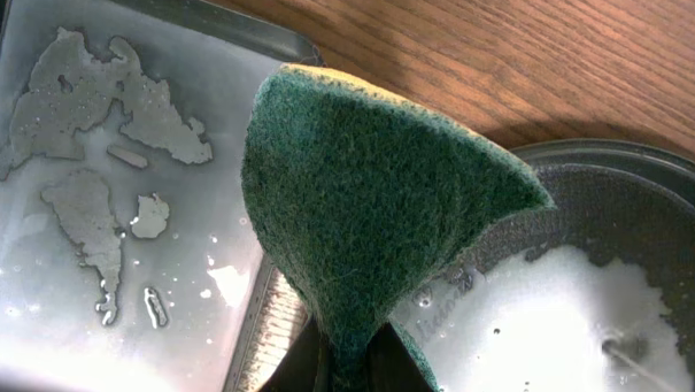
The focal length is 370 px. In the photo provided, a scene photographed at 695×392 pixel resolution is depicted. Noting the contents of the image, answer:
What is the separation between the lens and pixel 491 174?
8.1 centimetres

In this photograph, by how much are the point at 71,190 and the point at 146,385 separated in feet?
0.429

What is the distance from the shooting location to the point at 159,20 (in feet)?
0.675

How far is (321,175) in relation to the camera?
7.7 cm

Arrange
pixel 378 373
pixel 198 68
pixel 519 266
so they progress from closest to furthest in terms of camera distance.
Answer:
pixel 378 373
pixel 198 68
pixel 519 266

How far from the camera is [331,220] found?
77mm

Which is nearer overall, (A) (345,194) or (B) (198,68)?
(A) (345,194)

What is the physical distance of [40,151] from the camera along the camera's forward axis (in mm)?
211

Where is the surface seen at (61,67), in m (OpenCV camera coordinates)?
(-0.159, -0.072, 0.206)

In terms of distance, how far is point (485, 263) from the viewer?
24.3 centimetres

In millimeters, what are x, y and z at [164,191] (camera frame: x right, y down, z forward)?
(-108, -3, 220)

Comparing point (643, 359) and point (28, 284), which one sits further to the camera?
point (643, 359)

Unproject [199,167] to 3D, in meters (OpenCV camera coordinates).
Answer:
(-0.088, -0.017, 0.220)

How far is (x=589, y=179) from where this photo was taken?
23.9cm

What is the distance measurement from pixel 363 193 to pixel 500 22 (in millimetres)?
201

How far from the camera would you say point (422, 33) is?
0.724 feet

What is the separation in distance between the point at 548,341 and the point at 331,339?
0.786ft

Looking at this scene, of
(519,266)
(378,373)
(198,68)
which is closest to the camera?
(378,373)

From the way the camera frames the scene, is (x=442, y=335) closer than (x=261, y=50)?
No

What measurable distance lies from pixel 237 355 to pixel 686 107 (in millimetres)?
334

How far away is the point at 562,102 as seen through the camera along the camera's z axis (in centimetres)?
23.4

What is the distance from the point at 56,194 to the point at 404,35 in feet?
0.736

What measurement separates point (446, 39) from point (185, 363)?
25.9 centimetres
